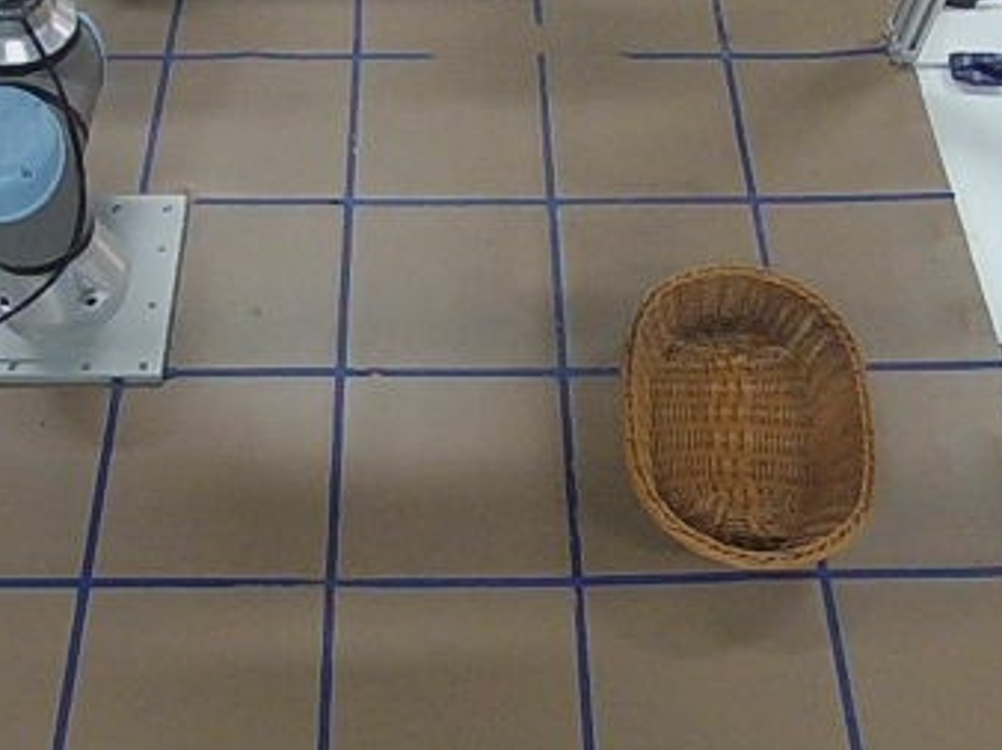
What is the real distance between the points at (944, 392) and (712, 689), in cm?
42.5
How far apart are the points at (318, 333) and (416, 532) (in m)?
0.26
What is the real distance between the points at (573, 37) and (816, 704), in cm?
89.9
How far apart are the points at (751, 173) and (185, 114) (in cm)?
70.2
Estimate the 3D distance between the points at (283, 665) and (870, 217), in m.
0.84
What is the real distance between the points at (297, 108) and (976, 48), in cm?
95.0
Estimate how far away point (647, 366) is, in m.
1.15
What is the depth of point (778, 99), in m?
1.38
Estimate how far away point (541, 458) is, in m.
1.13
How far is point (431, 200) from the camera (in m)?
1.30
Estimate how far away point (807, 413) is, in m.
1.13
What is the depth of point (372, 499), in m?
1.11
